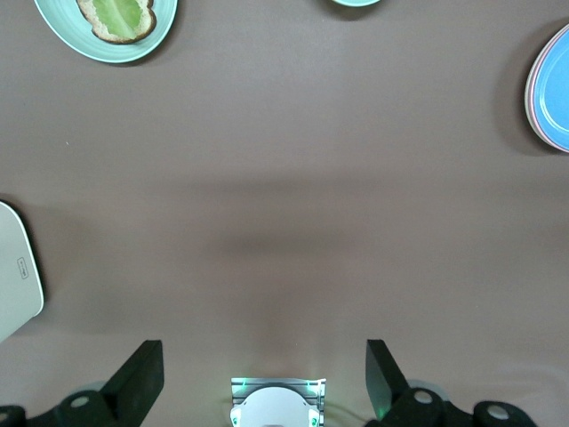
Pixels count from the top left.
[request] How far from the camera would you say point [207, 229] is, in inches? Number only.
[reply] 23.7
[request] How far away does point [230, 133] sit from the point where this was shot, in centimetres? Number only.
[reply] 54.9
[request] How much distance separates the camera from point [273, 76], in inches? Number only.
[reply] 20.5
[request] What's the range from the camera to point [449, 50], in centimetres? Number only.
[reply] 50.9
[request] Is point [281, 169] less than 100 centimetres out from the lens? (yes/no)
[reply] yes
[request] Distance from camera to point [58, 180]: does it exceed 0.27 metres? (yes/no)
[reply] yes
